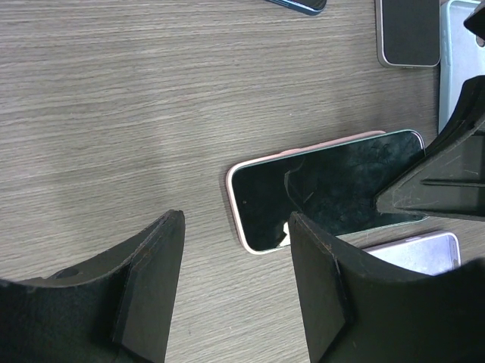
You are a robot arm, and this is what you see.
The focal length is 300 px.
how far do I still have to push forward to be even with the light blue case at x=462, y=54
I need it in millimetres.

About 217 mm

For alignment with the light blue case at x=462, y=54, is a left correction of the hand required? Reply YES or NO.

NO

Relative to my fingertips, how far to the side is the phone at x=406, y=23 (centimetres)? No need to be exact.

Right by 16 cm

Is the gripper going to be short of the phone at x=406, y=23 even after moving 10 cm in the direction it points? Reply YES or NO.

YES

